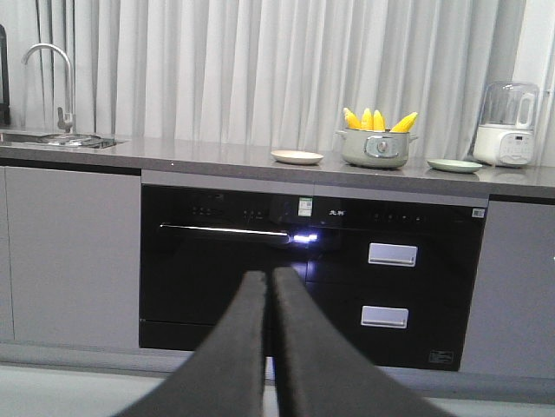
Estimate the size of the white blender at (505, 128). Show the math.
True size ≈ 34.9 cm
Edge pixels: (502, 165), (509, 82)
Apparent size = √((509 − 502)² + (165 − 82)²) = 83 px
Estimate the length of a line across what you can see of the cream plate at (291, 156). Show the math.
True size ≈ 17.3 cm
Edge pixels: (272, 155), (321, 159)
Apparent size = √((321 − 272)² + (159 − 155)²) = 49 px
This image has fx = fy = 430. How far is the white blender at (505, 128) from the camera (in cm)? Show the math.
Depth = focal length × true size / apparent size = 430 × 34.9 / 83 = 180.8 cm
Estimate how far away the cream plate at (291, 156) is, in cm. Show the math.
Depth = focal length × true size / apparent size = 430 × 17.3 / 49 = 151.8 cm
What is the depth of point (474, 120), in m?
1.962
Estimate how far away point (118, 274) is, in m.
1.481
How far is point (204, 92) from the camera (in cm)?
197.0
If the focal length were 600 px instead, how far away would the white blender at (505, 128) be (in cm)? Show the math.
Depth = focal length × true size / apparent size = 600 × 34.9 / 83 = 252.3 cm
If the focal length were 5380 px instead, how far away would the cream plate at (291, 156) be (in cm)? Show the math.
Depth = focal length × true size / apparent size = 5380 × 17.3 / 49 = 1899.5 cm
